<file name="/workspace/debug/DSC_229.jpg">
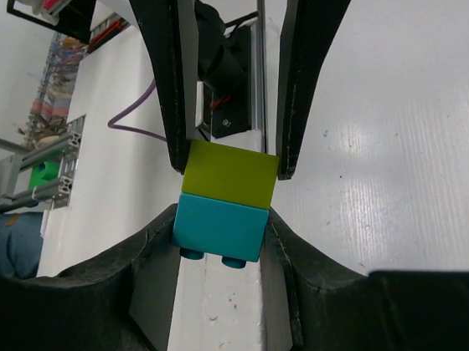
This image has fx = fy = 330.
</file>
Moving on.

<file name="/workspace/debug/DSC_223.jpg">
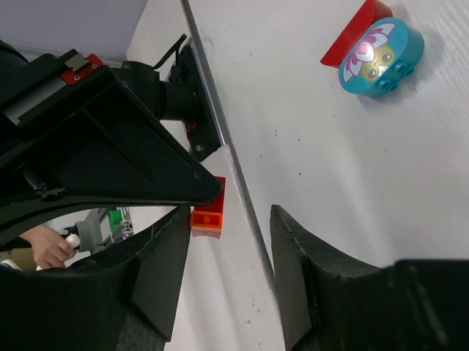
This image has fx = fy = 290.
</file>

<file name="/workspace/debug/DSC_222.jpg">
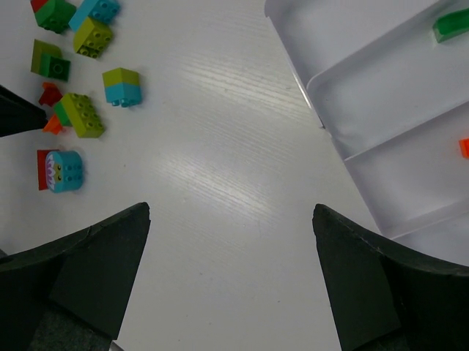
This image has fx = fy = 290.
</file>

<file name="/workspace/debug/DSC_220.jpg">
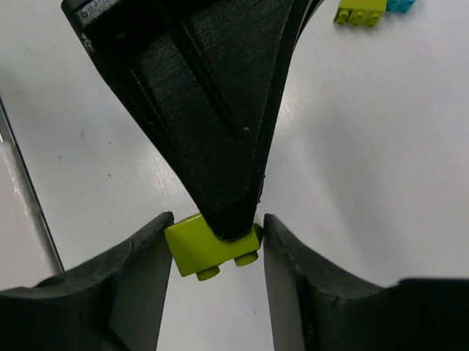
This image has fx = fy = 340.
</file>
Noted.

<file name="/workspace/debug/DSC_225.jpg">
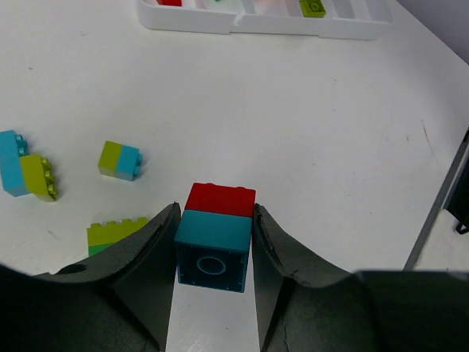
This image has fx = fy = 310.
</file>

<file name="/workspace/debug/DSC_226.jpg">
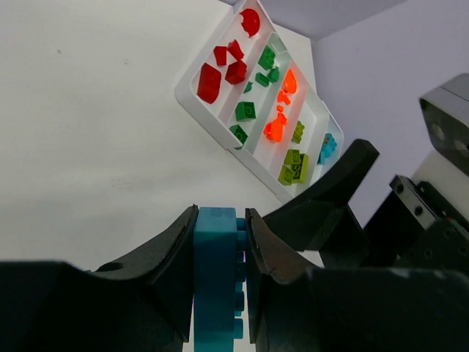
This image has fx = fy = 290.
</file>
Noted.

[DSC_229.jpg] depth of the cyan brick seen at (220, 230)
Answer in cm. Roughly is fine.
11 centimetres
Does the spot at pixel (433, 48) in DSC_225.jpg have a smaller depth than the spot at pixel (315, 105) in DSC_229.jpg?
No
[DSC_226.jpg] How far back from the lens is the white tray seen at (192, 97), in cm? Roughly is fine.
42 centimetres
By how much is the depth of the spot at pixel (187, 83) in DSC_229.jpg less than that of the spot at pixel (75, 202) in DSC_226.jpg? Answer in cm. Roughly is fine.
23 centimetres
